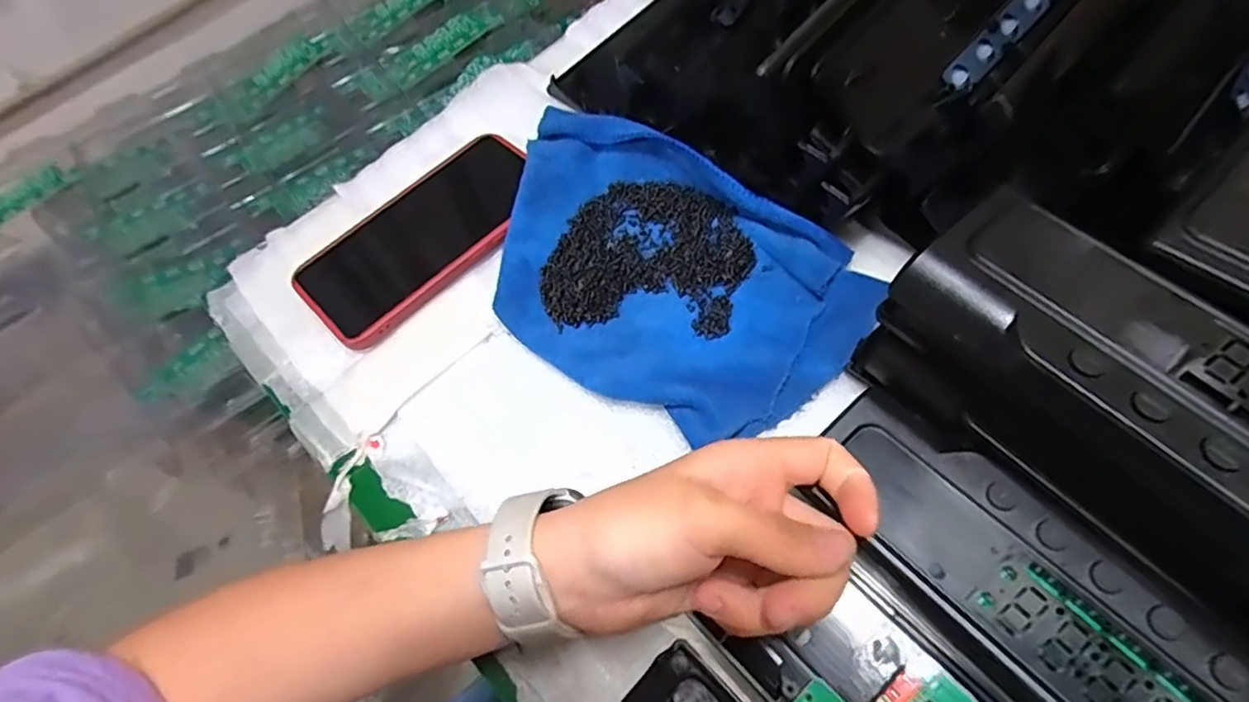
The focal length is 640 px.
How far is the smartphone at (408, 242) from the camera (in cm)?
40.3
